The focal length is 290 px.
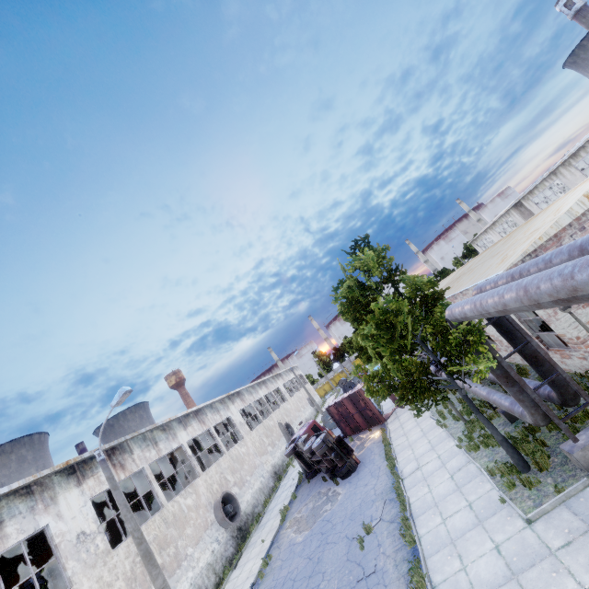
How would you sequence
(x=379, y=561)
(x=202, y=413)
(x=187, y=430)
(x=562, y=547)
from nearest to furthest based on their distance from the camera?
(x=562, y=547), (x=379, y=561), (x=187, y=430), (x=202, y=413)

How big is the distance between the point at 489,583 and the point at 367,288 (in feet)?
28.3

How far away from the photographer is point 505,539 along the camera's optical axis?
765 centimetres

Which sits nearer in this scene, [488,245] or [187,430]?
[187,430]

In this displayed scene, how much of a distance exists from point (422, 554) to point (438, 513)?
1695 millimetres

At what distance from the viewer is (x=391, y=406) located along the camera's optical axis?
85.2ft

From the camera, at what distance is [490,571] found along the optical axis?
23.6ft

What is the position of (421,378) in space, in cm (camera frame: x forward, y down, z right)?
(961, 275, 413)

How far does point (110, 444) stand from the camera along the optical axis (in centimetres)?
1680

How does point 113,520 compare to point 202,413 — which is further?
point 113,520

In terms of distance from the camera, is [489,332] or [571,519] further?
[489,332]

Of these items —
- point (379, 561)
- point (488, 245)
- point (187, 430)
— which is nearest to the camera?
point (379, 561)

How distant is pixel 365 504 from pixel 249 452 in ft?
56.5

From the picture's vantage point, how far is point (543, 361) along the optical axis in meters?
8.78

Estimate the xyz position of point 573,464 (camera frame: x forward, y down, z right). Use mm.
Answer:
(8266, 4766, 7839)

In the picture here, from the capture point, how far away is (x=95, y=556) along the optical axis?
43.3 feet

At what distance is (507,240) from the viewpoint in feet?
56.3

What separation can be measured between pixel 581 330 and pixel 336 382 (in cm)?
7012

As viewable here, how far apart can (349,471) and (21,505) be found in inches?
637

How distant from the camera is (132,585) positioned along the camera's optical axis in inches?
536

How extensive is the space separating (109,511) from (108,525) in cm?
143

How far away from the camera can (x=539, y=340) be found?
12.7 metres

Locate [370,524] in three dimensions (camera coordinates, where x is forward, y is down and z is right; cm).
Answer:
(1237, 964, 319)
